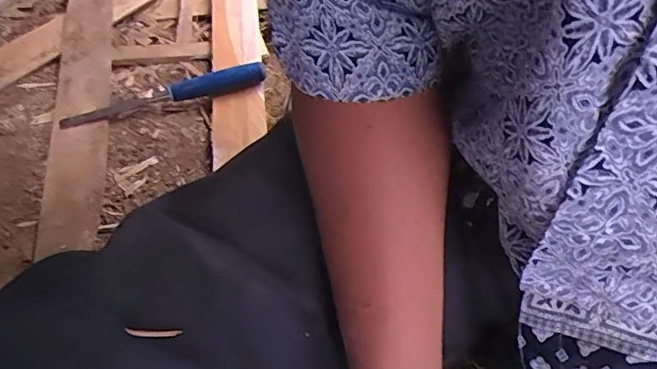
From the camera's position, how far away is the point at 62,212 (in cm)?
53.1

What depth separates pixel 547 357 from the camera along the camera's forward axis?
0.294 metres

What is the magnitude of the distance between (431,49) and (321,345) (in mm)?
171

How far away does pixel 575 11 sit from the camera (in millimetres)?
169

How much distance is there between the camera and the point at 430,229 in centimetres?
28.4

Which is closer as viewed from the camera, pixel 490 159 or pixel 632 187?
pixel 632 187

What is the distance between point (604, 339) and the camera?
0.267 metres

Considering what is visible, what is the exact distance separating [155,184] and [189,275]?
291 millimetres

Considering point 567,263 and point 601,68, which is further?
point 567,263

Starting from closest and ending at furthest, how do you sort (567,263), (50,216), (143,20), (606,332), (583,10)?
(583,10)
(567,263)
(606,332)
(50,216)
(143,20)

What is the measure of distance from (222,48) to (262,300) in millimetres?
458

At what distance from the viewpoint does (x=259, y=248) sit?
299 millimetres

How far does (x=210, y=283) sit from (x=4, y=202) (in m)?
0.358

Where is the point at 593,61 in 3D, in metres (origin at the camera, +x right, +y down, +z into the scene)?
(0.089, -0.041, 0.177)

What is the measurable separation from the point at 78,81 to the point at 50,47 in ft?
0.267

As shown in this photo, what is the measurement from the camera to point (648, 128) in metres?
0.188

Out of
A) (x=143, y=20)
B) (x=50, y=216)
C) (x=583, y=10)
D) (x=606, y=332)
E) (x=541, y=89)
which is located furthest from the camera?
(x=143, y=20)

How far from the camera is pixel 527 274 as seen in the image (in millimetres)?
260

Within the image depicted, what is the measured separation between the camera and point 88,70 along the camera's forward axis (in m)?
0.655

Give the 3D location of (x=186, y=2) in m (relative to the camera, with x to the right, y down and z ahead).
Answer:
(-0.202, -0.259, 0.750)

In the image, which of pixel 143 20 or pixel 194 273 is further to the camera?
pixel 143 20

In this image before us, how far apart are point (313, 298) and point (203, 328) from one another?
6.0cm

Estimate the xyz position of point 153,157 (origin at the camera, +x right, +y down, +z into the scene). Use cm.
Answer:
(-18.9, -2.9, 57.3)
